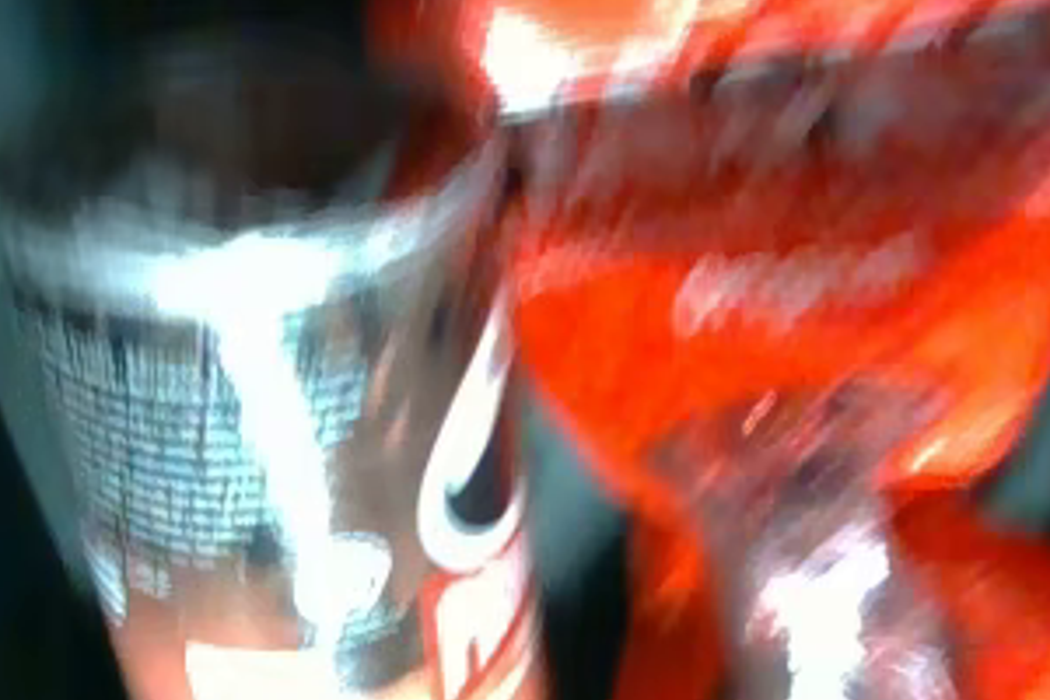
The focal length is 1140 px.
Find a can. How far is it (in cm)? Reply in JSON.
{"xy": [236, 225], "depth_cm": 11.1}
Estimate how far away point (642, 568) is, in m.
0.194
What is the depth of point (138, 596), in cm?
13.9
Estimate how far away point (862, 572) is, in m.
0.167
